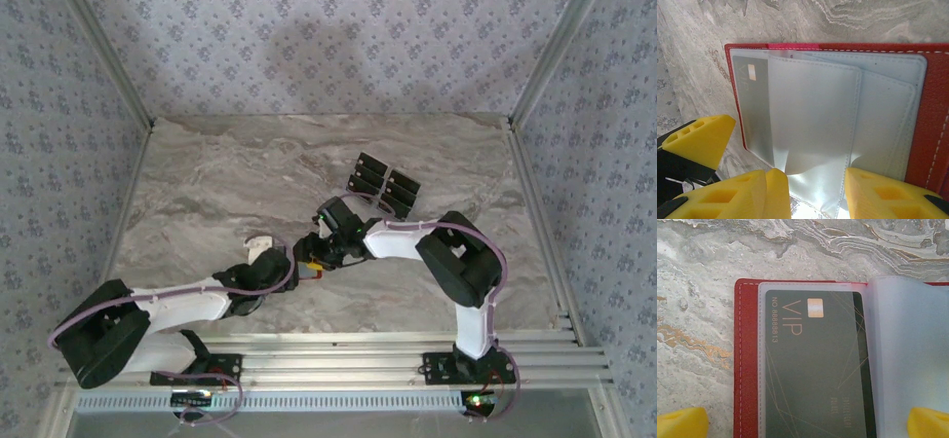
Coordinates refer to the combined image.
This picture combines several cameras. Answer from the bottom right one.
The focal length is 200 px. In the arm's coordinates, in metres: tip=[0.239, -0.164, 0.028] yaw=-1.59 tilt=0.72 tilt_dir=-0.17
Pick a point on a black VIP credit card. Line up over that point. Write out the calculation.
Black VIP credit card: pixel (815, 378)
Spot straight below the gripper: (804, 417)
Error right in the picture ≈ 0.006 m
Error up in the picture ≈ 0.019 m
Picture right, in the arm's axes = (cos(yaw), sin(yaw)) = (cos(-1.59), sin(-1.59)) = (-0.019, -1.000)
Picture up, in the arm's axes = (-sin(yaw), cos(yaw)) = (1.000, -0.019)
Move = error right × picture right + error up × picture up = 0.006 × (-0.019, -1.000) + 0.019 × (1.000, -0.019) = (0.019, -0.006) m
Goal = tip + move = (0.239, -0.164) + (0.019, -0.006) = (0.258, -0.170) m
Length of the move = √(0.019² + (-0.006)²) = 0.01992 m
Lined up before moving (within 0.02 m)? 0.01992 < 0.02, so yes
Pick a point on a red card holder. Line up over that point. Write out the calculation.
Red card holder: pixel (746, 373)
Spot straight below the gripper: (804, 417)
Error right in the picture ≈ -0.031 m
Error up in the picture ≈ 0.021 m
Picture right, in the arm's axes = (cos(yaw), sin(yaw)) = (cos(-1.59), sin(-1.59)) = (-0.019, -1.000)
Picture up, in the arm's axes = (-sin(yaw), cos(yaw)) = (1.000, -0.019)
Move = error right × picture right + error up × picture up = -0.031 × (-0.019, -1.000) + 0.021 × (1.000, -0.019) = (0.022, 0.031) m
Goal = tip + move = (0.239, -0.164) + (0.022, 0.031) = (0.261, -0.133) m
Length of the move = √(0.022² + 0.031²) = 0.038 m
Lined up before moving (within 0.02 m)? 0.038 ≥ 0.02, so no
